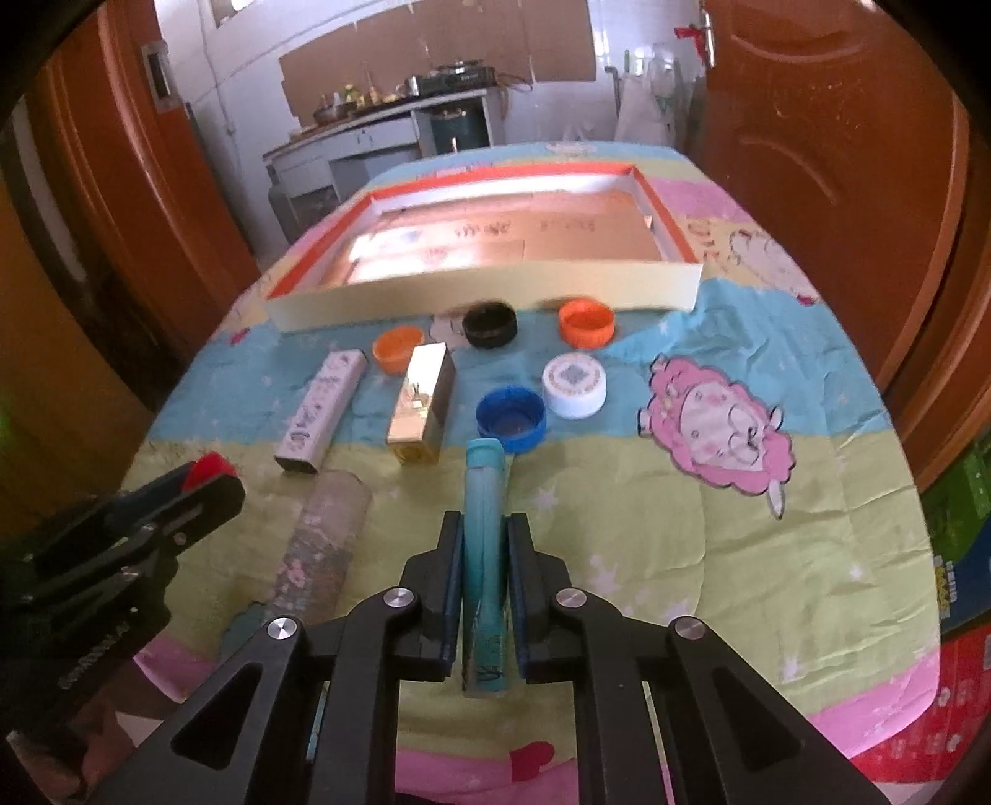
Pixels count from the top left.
- camera-to-cartoon-print cloth distance: 13.5 cm
- the blue cap at pixel <511, 415> width: 3.0 cm
